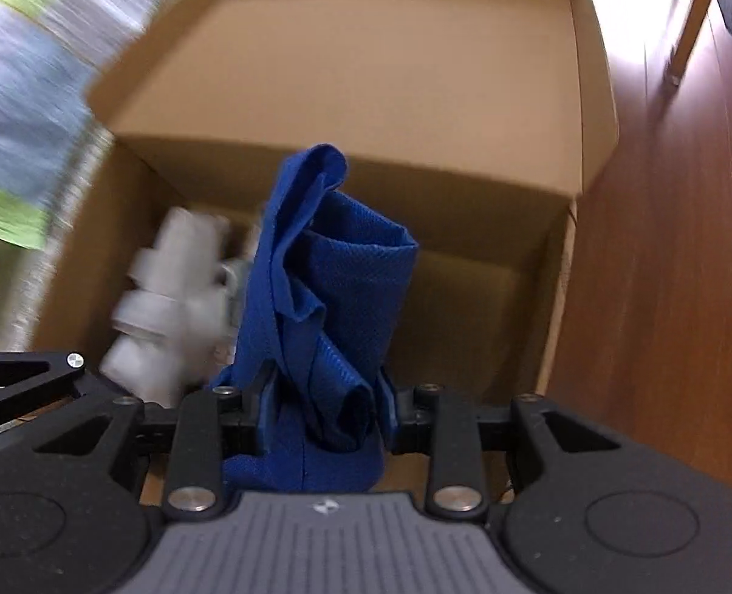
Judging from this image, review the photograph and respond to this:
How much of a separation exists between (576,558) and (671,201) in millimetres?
647

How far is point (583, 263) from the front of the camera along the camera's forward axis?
535 millimetres

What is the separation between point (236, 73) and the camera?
33.4 centimetres

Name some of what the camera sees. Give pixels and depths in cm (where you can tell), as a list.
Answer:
- cardboard box [366,71]: 30.9 cm
- blue bag [330,307]

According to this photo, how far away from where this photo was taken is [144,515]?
0.052m

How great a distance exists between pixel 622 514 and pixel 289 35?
405 millimetres

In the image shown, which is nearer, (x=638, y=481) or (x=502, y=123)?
(x=638, y=481)

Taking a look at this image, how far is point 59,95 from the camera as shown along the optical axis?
0.405 meters

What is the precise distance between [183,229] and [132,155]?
94mm

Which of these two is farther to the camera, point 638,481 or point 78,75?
point 78,75

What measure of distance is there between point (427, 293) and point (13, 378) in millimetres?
289

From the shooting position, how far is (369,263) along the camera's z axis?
0.129 metres

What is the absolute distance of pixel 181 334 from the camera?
0.342 meters

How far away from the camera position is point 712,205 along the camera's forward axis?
51.0 centimetres

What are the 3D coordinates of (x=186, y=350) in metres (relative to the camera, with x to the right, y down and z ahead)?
(-0.142, 0.044, 0.342)

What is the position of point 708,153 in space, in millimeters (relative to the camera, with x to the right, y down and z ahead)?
(534, -204, 528)

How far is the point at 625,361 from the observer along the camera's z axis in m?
0.493

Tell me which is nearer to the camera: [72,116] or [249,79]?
[249,79]
